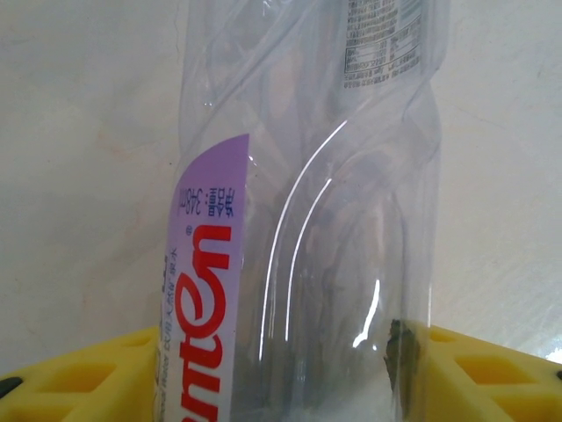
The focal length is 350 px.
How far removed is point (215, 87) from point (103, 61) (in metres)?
0.034

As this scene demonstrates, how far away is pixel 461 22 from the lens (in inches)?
4.19

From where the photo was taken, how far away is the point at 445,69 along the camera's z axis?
106 mm

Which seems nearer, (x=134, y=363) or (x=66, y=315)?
(x=134, y=363)

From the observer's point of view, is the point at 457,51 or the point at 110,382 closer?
the point at 110,382

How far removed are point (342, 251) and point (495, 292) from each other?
49 millimetres

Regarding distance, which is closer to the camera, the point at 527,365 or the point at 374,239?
the point at 527,365

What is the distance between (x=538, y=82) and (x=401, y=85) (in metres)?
0.043

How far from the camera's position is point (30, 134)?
101 millimetres

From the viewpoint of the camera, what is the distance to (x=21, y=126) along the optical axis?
0.101 metres

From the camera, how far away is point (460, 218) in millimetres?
104

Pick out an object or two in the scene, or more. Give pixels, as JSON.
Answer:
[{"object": "clear plastic bottle", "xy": [307, 221]}]

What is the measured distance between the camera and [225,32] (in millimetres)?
110

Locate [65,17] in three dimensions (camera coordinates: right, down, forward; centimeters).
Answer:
(-6.5, -5.8, 10.2)

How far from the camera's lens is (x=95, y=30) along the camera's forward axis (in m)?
0.103

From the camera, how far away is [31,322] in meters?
0.099

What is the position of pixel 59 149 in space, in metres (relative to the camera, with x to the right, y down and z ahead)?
(-0.066, -0.018, 0.101)
